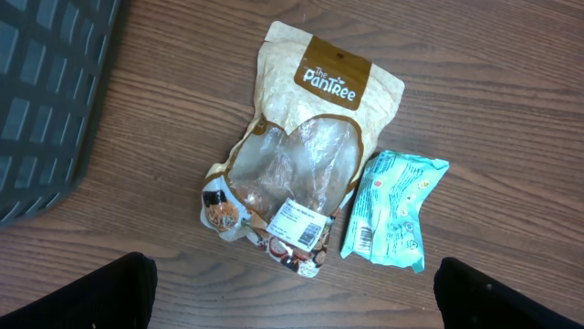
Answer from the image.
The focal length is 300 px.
Tapping the teal packet at column 402, row 176 on its left edge sends it which way, away from the centre or toward the centre of the image?
away from the centre
If someone looked at this image through the back of the sheet, on which side of the beige snack pouch at column 276, row 193 would they see the teal packet at column 402, row 176, left or right?
left
